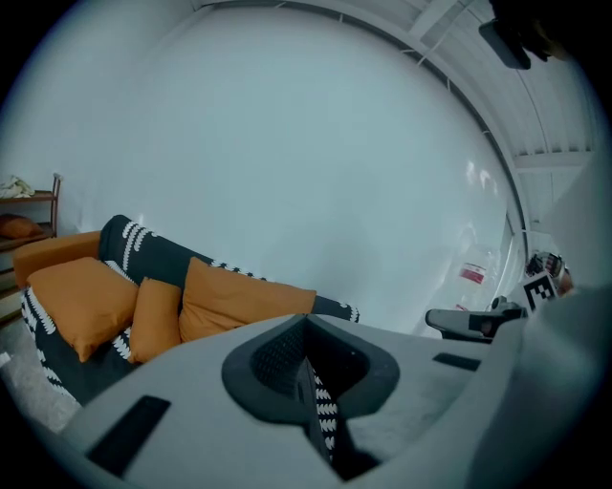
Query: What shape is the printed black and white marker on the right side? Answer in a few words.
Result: Roughly square.
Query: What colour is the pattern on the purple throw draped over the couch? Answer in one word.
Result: White, but the throw is black.
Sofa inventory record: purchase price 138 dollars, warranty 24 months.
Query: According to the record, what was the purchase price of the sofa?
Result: The sofa's purchase price was 138 dollars.
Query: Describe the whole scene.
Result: A wide fisheye view shows a room with a large plain pale wall and a ceiling with beams at the upper right. On the left is a seat with pillows and a patterned cover, next to a shelf unit. Part of the gripper, pale with dark parts, fills the foreground.
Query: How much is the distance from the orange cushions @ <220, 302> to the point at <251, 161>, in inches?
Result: Around 23.1 in.
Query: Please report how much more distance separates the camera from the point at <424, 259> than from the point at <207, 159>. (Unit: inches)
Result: Around 9.0 in.
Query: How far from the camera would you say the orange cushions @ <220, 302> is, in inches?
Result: Around 18.0 in.
